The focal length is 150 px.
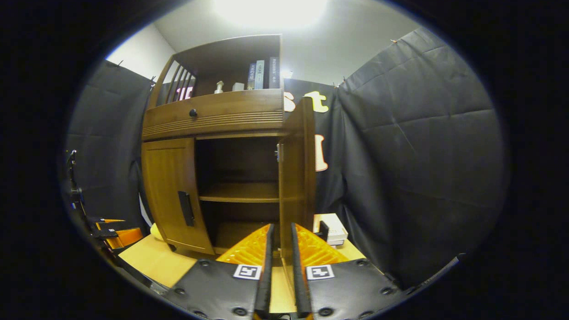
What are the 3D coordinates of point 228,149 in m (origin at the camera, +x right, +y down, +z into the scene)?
(-0.292, -0.060, 0.720)

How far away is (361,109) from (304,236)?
111.2 centimetres

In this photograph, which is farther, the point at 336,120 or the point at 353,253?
the point at 336,120

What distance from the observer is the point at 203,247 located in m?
0.406

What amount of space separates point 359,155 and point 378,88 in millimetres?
568

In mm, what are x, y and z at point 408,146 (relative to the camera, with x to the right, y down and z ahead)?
(628, -82, 549)

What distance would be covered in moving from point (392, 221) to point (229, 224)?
958 millimetres

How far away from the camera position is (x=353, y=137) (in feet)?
3.425

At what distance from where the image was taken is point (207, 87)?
0.771 meters

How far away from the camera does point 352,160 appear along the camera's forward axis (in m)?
1.029

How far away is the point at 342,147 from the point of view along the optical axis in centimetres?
121.4

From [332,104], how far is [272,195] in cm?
122.8

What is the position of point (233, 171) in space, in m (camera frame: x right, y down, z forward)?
(-0.262, 0.064, 0.729)

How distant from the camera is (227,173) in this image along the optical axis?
0.727m

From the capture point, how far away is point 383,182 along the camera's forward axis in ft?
2.448

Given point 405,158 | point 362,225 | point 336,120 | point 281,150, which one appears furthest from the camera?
point 336,120

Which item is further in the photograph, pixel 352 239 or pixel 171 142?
pixel 352 239

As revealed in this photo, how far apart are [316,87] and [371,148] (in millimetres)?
907

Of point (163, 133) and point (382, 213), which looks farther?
point (382, 213)

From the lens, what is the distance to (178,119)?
391 mm

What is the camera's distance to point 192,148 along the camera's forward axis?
0.395 meters

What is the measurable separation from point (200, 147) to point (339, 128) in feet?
3.703

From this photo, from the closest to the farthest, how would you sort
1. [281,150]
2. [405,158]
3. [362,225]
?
[281,150]
[405,158]
[362,225]
